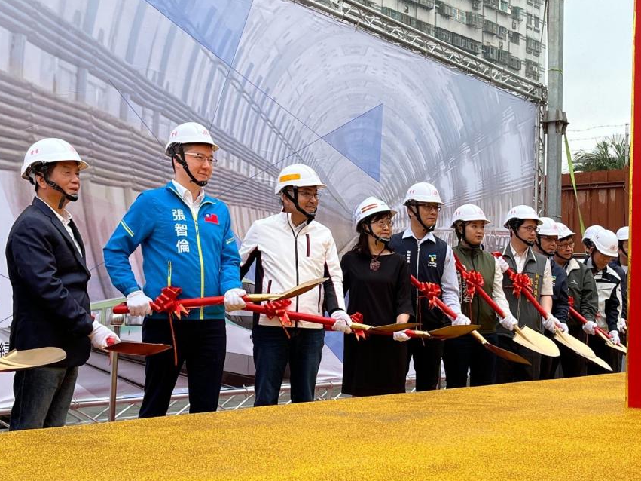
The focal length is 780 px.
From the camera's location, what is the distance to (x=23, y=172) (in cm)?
274

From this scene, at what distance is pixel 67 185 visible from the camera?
2681 mm

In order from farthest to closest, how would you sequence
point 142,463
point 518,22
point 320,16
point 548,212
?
point 518,22 > point 548,212 > point 320,16 > point 142,463

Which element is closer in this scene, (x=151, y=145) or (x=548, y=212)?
(x=151, y=145)

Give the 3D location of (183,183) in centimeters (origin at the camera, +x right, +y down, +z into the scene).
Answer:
(-53, -22, 306)

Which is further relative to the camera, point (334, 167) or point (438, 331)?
point (334, 167)

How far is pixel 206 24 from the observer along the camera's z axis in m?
4.33

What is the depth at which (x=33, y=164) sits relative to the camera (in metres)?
2.70

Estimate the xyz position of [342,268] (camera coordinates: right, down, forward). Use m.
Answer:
(0.11, 0.14, 3.92)

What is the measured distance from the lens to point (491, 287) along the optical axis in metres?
4.46

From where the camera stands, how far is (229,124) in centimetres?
446

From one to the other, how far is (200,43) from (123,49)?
51 cm

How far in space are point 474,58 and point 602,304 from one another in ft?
7.43

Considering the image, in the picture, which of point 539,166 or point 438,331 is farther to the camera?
point 539,166

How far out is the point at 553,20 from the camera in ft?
22.7

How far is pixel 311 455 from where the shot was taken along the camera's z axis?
1198 millimetres

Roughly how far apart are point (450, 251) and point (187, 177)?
67.1 inches

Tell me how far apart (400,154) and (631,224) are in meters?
3.95

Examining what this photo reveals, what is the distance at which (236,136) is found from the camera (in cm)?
451

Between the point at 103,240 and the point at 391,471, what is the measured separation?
10.0 ft

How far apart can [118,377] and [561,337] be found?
2683 mm

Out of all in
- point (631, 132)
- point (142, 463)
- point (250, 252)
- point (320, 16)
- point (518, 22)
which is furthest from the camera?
point (518, 22)

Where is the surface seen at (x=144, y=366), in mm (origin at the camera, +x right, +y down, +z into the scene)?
(-938, 671, 4183)
